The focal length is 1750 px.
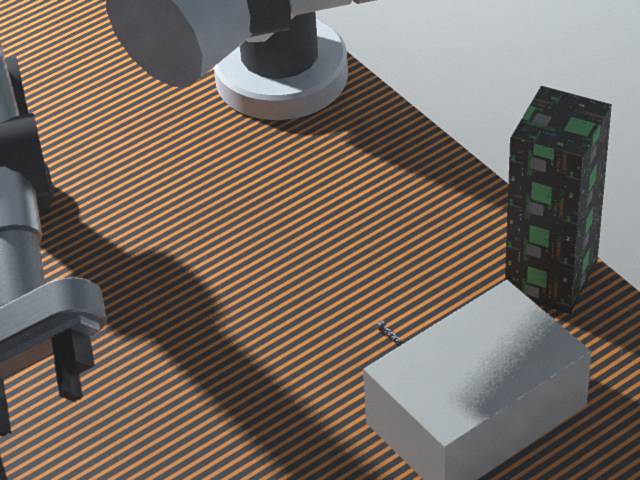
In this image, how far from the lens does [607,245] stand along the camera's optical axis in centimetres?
228.3

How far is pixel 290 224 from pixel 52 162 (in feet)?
0.882

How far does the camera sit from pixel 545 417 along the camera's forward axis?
1513mm

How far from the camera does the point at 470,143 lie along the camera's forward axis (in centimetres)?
245.8

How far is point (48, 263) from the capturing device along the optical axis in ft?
5.602

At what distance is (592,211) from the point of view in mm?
1584

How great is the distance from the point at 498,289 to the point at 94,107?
54.2 cm

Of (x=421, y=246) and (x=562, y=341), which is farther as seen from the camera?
(x=421, y=246)

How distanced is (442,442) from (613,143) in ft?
2.696

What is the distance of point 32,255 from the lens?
1276 mm

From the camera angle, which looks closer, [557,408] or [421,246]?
[557,408]

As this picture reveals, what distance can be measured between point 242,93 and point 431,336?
42.5cm

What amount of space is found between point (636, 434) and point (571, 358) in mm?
99

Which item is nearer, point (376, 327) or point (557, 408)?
point (557, 408)

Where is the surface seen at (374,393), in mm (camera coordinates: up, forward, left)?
(-132, 1501, -47)

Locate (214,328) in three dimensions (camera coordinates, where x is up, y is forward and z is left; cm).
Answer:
(-8.3, 163.7, 9.9)

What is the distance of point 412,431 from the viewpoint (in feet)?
4.830

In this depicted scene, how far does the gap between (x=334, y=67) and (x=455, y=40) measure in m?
0.556

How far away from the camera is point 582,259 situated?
160.4cm

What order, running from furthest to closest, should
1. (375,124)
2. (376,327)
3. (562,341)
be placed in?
(375,124), (376,327), (562,341)

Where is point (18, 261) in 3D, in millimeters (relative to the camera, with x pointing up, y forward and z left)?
(-16, 1266, 219)

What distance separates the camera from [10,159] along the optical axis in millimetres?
1301

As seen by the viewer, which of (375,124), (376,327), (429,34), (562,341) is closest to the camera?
(562,341)
